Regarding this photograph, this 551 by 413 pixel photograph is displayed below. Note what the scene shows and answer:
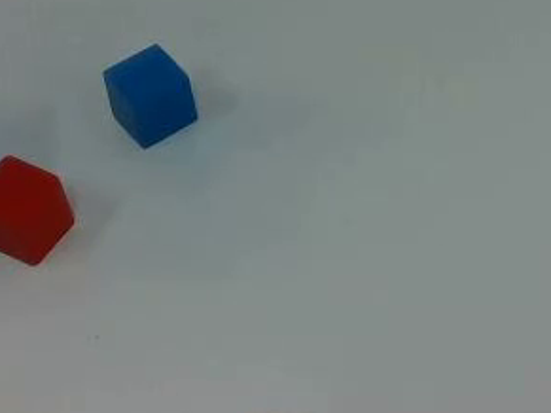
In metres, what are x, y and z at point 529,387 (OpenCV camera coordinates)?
(0.096, 0.069, 0.433)

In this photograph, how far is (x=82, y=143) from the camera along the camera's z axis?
1.761 feet

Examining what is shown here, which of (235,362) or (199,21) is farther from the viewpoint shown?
(199,21)

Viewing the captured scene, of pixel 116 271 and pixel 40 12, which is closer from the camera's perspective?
pixel 116 271

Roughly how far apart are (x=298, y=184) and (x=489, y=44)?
125 mm

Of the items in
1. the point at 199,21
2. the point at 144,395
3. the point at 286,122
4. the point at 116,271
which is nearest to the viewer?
the point at 144,395

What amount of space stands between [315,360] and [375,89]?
0.150 metres

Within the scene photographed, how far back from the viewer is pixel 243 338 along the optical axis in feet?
1.510

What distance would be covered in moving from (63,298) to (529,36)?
0.827 feet

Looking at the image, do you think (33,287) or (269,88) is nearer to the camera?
(33,287)

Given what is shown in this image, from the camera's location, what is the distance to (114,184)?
1.700 feet

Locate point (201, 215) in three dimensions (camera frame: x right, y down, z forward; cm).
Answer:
(-3.2, 0.4, 50.2)

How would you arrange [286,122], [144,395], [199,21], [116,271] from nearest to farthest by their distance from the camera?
[144,395] < [116,271] < [286,122] < [199,21]

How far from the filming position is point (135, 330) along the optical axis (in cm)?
46.8

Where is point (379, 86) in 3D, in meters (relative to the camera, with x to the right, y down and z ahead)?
(0.049, -0.057, 0.541)

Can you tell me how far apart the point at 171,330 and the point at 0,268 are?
0.082 metres

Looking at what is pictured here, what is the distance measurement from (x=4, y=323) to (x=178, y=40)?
0.173 metres

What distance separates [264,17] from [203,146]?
0.292 ft

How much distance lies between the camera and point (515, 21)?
0.561 metres

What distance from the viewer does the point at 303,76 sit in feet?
1.807

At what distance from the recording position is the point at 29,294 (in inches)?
19.07

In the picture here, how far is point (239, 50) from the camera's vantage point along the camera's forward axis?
0.566 metres

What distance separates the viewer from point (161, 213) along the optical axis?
505 millimetres
